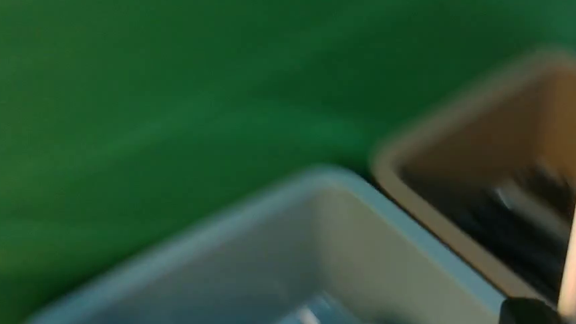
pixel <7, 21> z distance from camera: 25 cm
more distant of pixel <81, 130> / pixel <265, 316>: Pixel <265, 316>
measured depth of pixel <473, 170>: 46 cm
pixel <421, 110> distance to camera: 45 cm
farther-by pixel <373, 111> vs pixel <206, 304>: 6 cm
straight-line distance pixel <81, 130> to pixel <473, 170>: 29 cm
